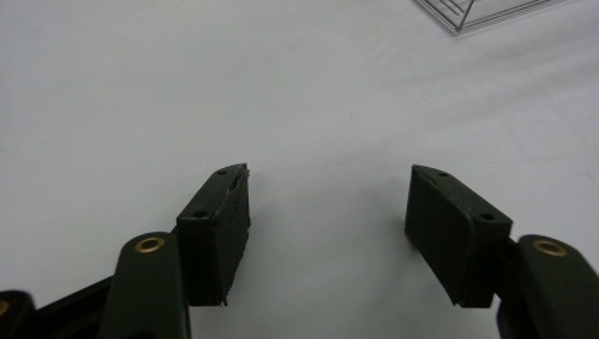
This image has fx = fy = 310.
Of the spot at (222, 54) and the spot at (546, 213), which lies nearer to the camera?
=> The spot at (546, 213)
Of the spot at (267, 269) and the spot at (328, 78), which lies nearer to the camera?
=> The spot at (267, 269)
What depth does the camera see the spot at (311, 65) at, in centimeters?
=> ~15.4 cm
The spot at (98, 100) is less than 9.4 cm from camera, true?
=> No
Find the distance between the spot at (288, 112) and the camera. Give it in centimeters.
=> ~13.9 cm
